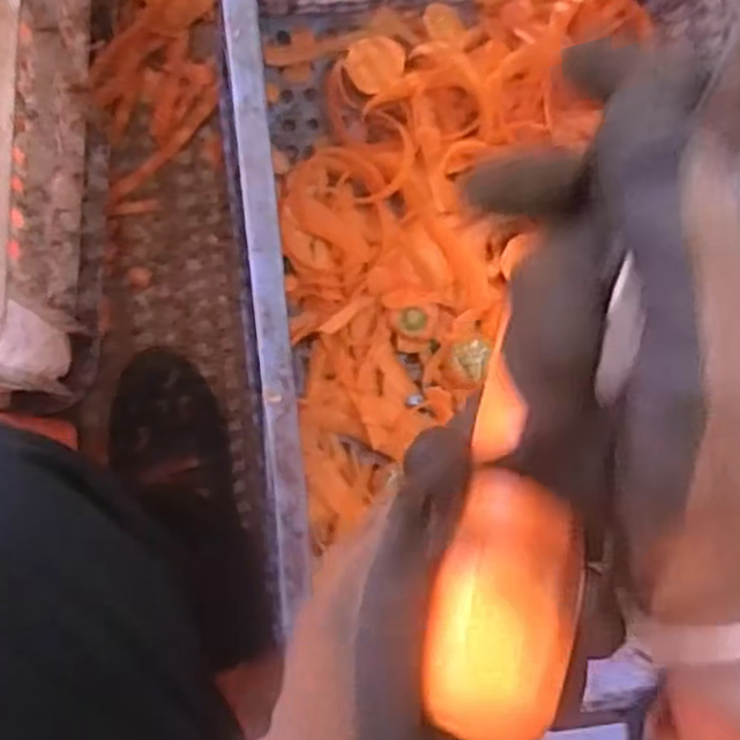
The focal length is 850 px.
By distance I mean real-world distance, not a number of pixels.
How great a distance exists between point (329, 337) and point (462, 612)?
425 millimetres

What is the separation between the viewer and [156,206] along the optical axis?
658 mm

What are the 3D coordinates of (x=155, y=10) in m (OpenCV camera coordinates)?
(-0.164, -0.269, 0.654)

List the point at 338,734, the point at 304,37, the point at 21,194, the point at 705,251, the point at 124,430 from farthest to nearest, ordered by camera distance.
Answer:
the point at 304,37 > the point at 124,430 > the point at 21,194 > the point at 338,734 > the point at 705,251

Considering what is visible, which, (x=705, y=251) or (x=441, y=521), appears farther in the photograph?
(x=441, y=521)

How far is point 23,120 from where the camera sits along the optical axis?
1.484 ft

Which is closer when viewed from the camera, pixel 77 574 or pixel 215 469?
pixel 77 574

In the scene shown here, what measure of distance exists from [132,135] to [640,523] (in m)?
0.543

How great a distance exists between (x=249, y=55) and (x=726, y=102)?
0.246 metres

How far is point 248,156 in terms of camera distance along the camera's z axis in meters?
0.403

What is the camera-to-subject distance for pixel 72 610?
9.86 inches

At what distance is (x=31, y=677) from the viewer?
0.796 feet

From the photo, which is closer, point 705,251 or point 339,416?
point 705,251

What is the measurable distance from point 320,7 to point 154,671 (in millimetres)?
552

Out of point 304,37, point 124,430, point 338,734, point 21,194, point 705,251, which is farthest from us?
point 304,37

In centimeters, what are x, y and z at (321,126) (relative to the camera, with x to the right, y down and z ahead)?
(-3.9, -18.6, 67.4)

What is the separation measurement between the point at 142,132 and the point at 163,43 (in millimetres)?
70

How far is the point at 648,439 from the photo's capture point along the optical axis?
0.203 m

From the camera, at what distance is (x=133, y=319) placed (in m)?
0.643

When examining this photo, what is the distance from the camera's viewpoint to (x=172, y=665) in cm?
27.9

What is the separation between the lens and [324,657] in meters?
0.245

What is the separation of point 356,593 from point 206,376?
441 mm

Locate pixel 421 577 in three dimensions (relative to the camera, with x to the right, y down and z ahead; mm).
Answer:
(15, 63, 254)
